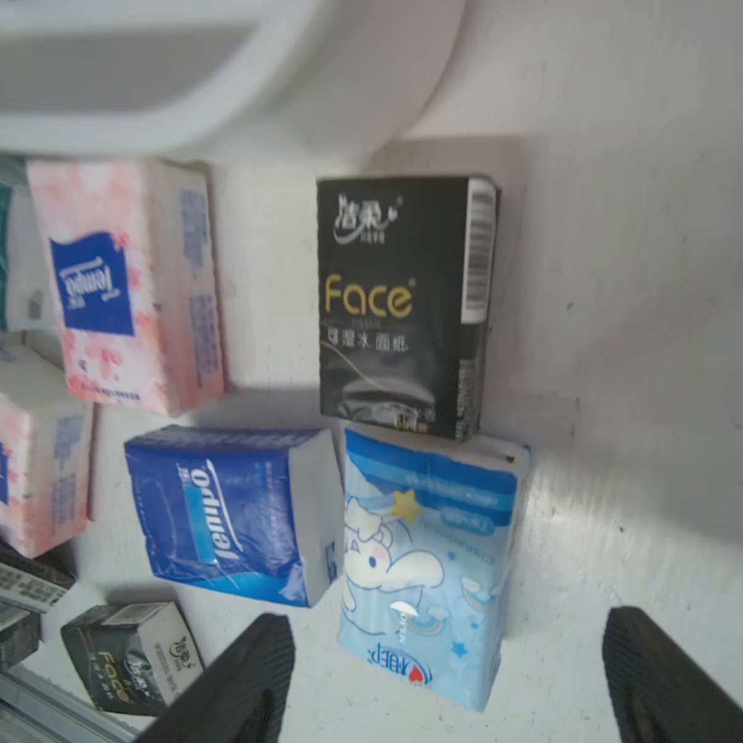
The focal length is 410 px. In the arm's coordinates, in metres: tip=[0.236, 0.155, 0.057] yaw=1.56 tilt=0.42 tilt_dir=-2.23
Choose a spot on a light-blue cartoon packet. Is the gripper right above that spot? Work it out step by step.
Light-blue cartoon packet: at (430, 565)
Spot straight below the gripper: (460, 558)
Gap right in the image ≈ -0.009 m
Gap up in the image ≈ -0.004 m
Image right, in the arm's axes = (cos(yaw), sin(yaw)) = (cos(1.56), sin(1.56)) = (0.011, 1.000)
Image up, in the arm's axes = (-sin(yaw), cos(yaw)) = (-1.000, 0.011)
Move = gap right × image right + gap up × image up = -0.009 × (0.011, 1.000) + (-0.004) × (-1.000, 0.011) = (0.004, -0.009) m
Target = tip + move = (0.236, 0.155) + (0.004, -0.009) = (0.240, 0.146) m
Length of the move = √(0.004² + (-0.009)²) = 0.010 m
Lined up (within 0.02 m)? 0.010 < 0.02, so yes
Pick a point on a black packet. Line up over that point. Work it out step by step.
Black packet: at (402, 301)
Spot straight below the gripper: (460, 558)
Gap right in the image ≈ -0.018 m
Gap up in the image ≈ 0.067 m
Image right, in the arm's axes = (cos(yaw), sin(yaw)) = (cos(1.56), sin(1.56)) = (0.011, 1.000)
Image up, in the arm's axes = (-sin(yaw), cos(yaw)) = (-1.000, 0.011)
Move = gap right × image right + gap up × image up = -0.018 × (0.011, 1.000) + 0.067 × (-1.000, 0.011) = (-0.067, -0.017) m
Target = tip + move = (0.236, 0.155) + (-0.067, -0.017) = (0.169, 0.138) m
Length of the move = √((-0.067)² + (-0.017)²) = 0.069 m
Lined up to begin with (within 0.02 m)? 0.069 ≥ 0.02, so no
